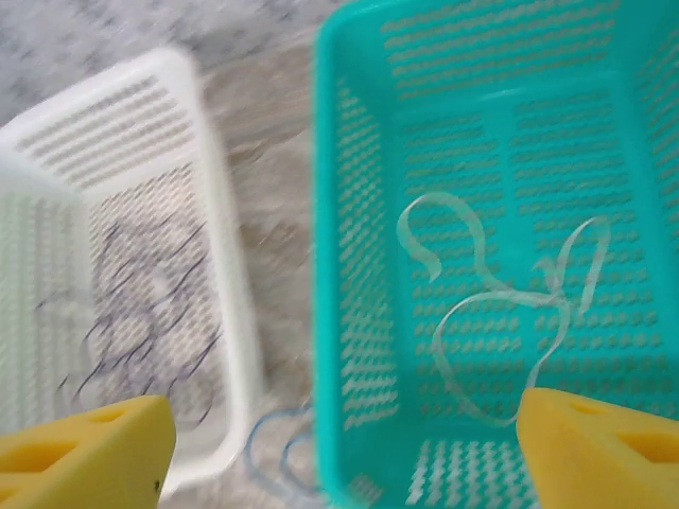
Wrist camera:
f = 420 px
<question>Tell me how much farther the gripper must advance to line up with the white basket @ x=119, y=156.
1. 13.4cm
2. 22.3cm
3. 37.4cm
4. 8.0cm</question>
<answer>3. 37.4cm</answer>
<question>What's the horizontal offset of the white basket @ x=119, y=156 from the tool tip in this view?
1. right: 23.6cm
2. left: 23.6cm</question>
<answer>2. left: 23.6cm</answer>
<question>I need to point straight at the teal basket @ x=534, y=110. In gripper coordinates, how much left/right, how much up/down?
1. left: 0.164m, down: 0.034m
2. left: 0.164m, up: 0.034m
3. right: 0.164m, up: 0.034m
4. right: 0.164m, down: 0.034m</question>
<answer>3. right: 0.164m, up: 0.034m</answer>
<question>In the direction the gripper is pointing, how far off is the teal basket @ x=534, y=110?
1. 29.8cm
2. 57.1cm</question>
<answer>1. 29.8cm</answer>
